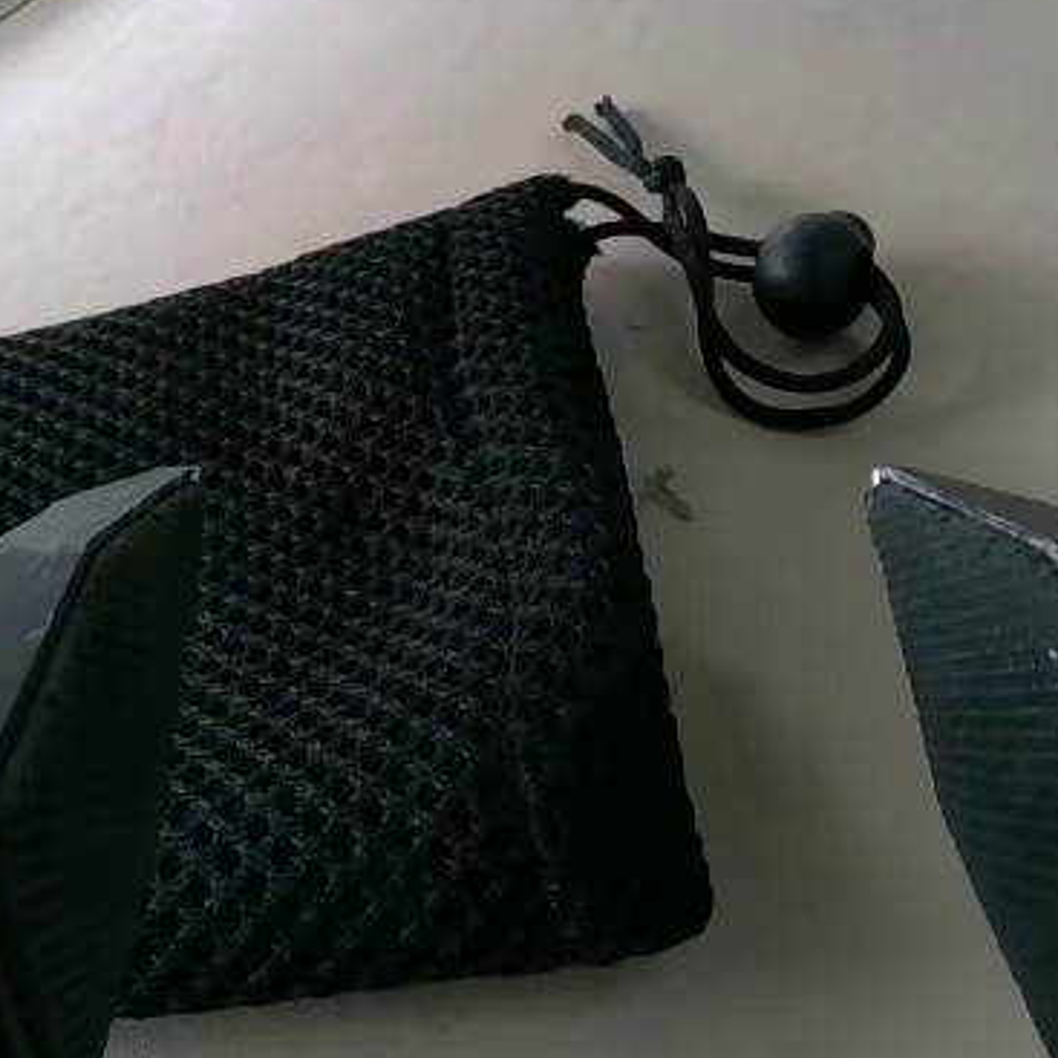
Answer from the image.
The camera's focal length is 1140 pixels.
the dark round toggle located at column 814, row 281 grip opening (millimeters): 15
